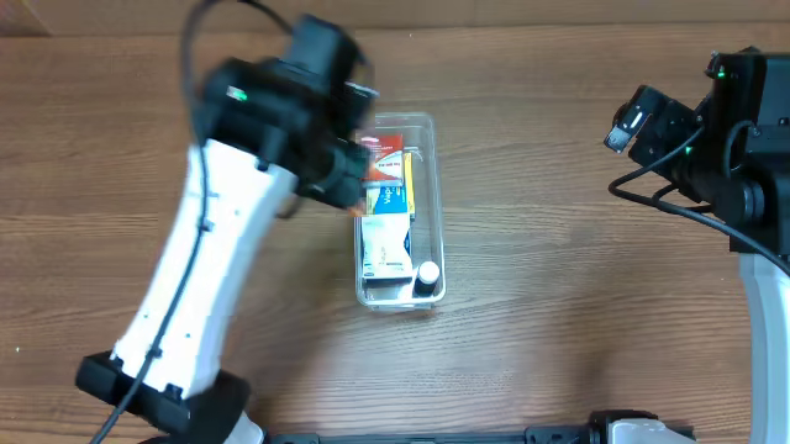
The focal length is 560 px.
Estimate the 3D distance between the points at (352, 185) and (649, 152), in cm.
29.1
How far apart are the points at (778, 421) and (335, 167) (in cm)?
40.4
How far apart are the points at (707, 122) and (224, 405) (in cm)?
45.1
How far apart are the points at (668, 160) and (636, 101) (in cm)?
6.6
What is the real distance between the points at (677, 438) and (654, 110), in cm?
33.8
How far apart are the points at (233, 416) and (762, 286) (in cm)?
42.3
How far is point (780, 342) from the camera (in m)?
0.381
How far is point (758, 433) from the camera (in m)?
0.404
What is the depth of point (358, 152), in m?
0.571
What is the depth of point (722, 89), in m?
0.437
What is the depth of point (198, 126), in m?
0.400
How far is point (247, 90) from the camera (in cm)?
39.7
